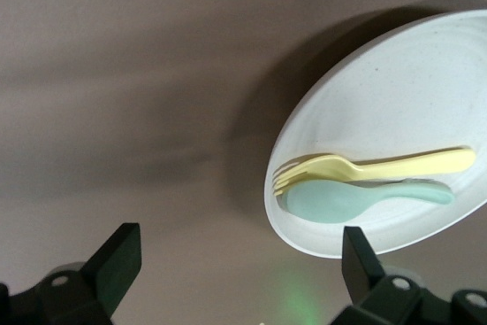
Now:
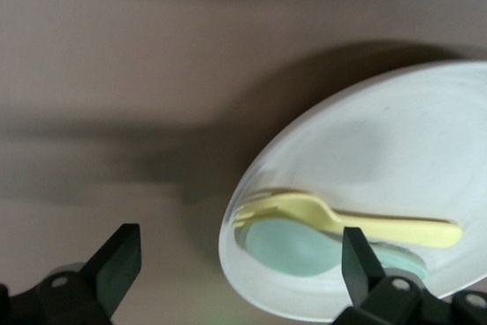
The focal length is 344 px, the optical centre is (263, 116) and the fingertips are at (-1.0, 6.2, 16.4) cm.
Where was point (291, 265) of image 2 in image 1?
[329, 215]
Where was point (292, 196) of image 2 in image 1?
[317, 159]
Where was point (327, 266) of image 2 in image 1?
[360, 209]
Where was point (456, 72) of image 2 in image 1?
[427, 26]
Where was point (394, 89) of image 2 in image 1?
[378, 53]
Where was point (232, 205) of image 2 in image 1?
[268, 179]
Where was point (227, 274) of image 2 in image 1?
[279, 234]
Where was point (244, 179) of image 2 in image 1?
[273, 156]
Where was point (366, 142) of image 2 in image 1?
[366, 100]
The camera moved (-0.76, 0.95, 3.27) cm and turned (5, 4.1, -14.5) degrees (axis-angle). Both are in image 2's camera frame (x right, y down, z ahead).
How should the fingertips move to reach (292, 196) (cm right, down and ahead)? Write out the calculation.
Same point in image 1: (317, 159)
Lens distortion: small, but the point shifts too little to triangulate reliably
Depth by eye ≈ 18.6 cm
Right of the camera = (x − centre x) × depth ÷ focal length = (292 − 263) × 18.6 ÷ 344 = 1.6 cm
Down from the camera = (y − centre y) × depth ÷ focal length = (196 − 116) × 18.6 ÷ 344 = 4.3 cm
Offset = (right, down, depth) − fingertips = (1.6, 4.3, 18.6) − (-1.0, 6.2, 16.4) = (2.6, -1.9, 2.2) cm
Would closing now pinch that exact spot? no
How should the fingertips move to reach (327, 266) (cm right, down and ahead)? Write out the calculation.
Same point in image 1: (360, 209)
Lens distortion: small
Without the rotation = (360, 209) rotated by (-5, -4.1, 14.5) degrees = (306, 259)
Parallax in x = 306 − 327 = -21 px
Pixels from centre = 306 − 263 = 43 px
Depth = (focal length × move right − pixels from centre × move ahead) ÷ parallax = (344 × (-0.76) − 43 × 3.27) ÷ (-21) = (-261.44 − 140.61) ÷ (-21) = -402.05 ÷ (-21) = 19.1 cm
Right of the camera = (x − centre x) × depth ÷ focal length = (327 − 263) × 19.1 ÷ 344 = 3.6 cm
Down from the camera = (y − centre y) × depth ÷ focal length = (266 − 116) × 19.1 ÷ 344 = 8.3 cm
Offset = (right, down, depth) − fingertips = (3.6, 8.3, 19.1) − (-1.0, 6.2, 16.4) = (4.6, 2.1, 2.7) cm
Would closing now pinch that exact spot? no
